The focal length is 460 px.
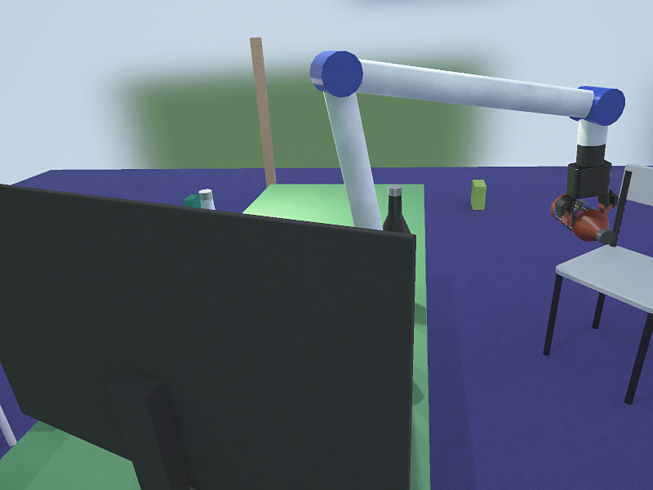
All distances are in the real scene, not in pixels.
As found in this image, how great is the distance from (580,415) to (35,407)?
1.902 m

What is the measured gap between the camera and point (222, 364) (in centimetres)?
44.3

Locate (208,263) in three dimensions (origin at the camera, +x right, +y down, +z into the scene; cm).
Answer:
(-10.1, 1.6, 39.6)

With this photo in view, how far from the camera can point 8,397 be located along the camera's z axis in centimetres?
212.5

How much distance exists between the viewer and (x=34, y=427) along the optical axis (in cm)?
82.9

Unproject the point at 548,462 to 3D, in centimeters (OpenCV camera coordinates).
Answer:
(79.5, 77.7, 164.8)

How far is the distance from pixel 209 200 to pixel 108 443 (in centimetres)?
58.0

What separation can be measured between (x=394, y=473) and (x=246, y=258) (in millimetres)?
226

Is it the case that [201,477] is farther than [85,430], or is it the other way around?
[85,430]

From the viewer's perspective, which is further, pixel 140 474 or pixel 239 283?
pixel 140 474

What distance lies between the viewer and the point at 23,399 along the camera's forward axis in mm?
679

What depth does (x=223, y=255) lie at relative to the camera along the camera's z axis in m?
0.385

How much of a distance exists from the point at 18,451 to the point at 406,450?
732mm

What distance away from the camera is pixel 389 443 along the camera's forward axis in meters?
0.388

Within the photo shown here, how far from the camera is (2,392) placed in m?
2.158

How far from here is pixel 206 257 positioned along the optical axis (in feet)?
1.294

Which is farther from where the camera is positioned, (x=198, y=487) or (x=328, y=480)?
(x=198, y=487)
